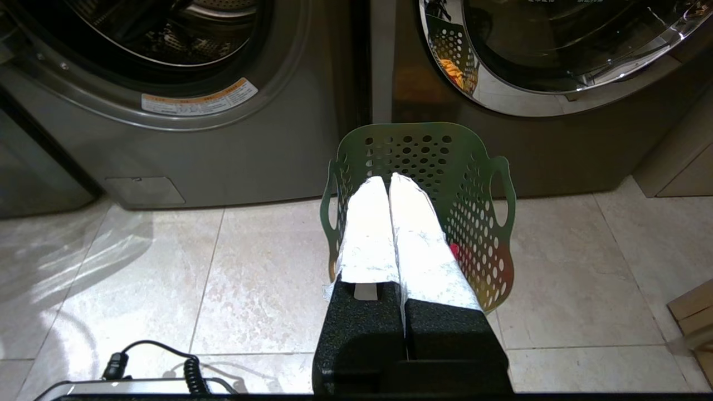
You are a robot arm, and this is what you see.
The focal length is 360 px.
How far is the point at [140, 178] from me, looking through this camera? [cm] Just the number.
90.1
distance camera the point at [463, 211]
[cm] Just the number.
78.3
Estimate the camera's range to the point at [531, 278]. [cm] Just the number.
85.0
how far is the point at [118, 283] from the point at [140, 178] in real life
[cm] Just the number.
26.8
does the point at [682, 372] sit closer to the lens than the point at [118, 283] does
Yes
distance from camera to the point at [298, 115]? [cm] Just the number.
78.7
